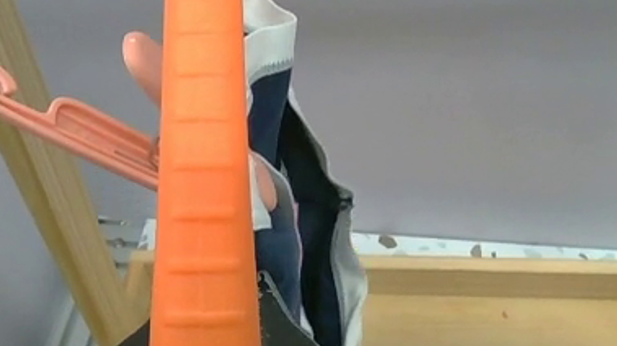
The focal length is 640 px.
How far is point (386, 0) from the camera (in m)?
0.494
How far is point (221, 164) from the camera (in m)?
0.095
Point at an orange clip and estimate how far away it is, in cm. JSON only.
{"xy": [71, 124], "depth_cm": 14.8}
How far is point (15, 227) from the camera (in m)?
0.631
